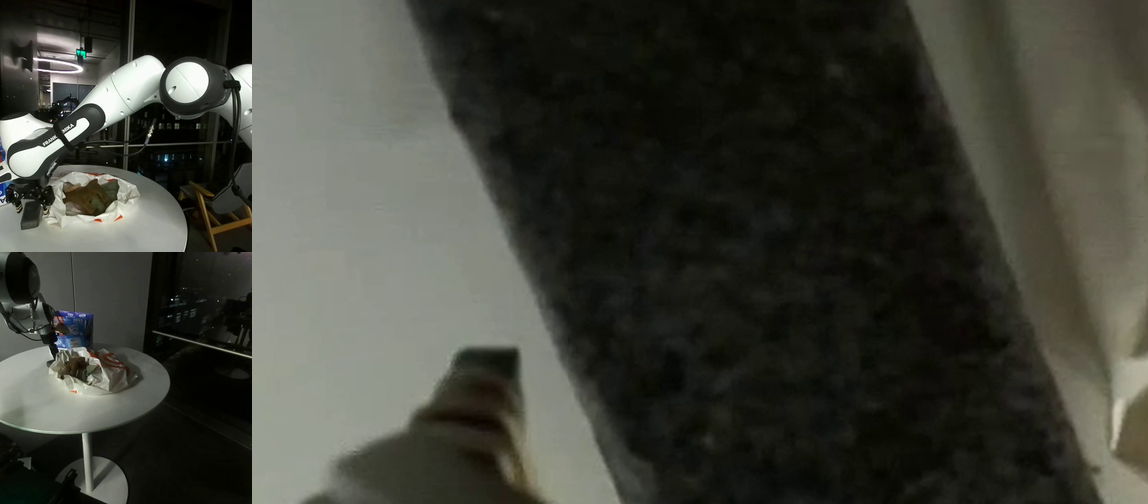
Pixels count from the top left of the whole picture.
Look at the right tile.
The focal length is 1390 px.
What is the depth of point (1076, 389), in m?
0.186
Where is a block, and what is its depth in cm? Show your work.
Location: (770, 237)
Endpoints: (583, 395), (992, 229)
Size in the image = sqrt((992 - 583)^2 + (395 - 229)^2) = 441 px
Physical size: about 5.0 cm
Depth = focal length * physical size / size in the image = 1390 * 5.0 / 441 = 15.8 cm
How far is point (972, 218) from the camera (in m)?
0.156
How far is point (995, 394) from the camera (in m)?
0.156
